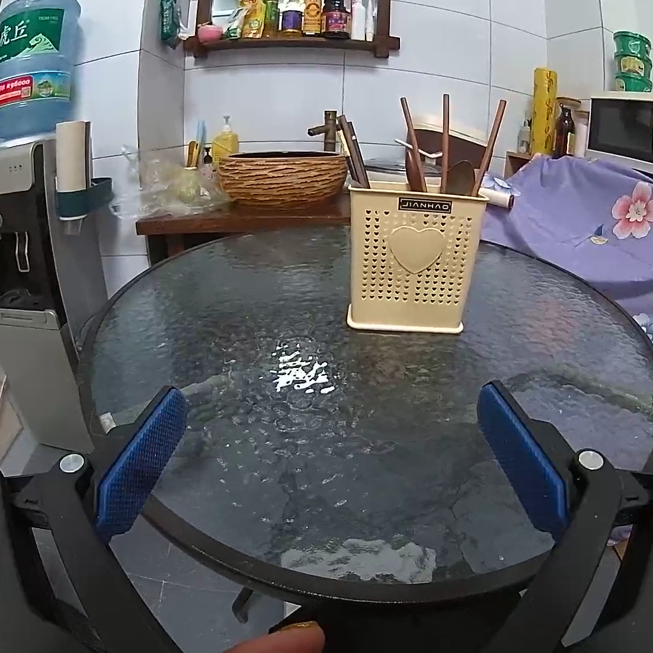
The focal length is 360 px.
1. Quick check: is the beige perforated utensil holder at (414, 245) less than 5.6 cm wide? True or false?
False
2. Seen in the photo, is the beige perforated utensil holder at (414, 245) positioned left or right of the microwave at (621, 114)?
left
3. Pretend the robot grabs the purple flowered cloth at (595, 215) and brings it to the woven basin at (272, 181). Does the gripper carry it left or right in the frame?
left
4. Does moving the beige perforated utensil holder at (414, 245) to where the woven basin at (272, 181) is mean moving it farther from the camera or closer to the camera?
farther
